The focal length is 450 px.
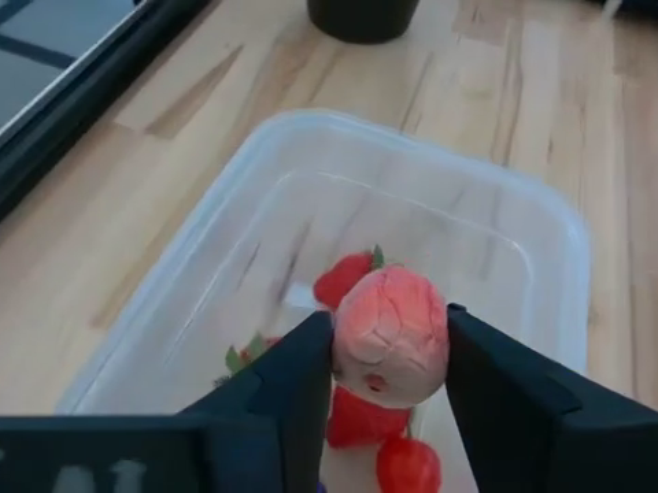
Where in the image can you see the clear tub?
(544, 240)

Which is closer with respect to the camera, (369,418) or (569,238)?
(569,238)

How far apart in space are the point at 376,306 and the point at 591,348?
170 mm

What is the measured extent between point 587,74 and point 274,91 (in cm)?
23.7

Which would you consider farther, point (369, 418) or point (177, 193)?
point (177, 193)

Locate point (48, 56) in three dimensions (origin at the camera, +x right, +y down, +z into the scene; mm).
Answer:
(-1007, -682, 1620)

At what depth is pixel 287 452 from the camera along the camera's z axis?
6.1cm

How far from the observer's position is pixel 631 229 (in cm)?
25.4

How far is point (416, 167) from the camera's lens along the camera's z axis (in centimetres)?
16.3

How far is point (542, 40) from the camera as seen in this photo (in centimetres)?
35.0

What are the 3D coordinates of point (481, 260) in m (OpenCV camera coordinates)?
(0.082, 0.008, 0.236)

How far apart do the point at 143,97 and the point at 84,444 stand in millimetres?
291

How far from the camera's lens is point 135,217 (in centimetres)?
23.7

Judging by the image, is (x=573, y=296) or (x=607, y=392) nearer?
(x=607, y=392)

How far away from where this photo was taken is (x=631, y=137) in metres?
0.296

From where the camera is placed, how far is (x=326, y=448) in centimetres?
17.9

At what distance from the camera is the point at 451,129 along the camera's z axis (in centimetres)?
28.9

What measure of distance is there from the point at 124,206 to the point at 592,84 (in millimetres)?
334
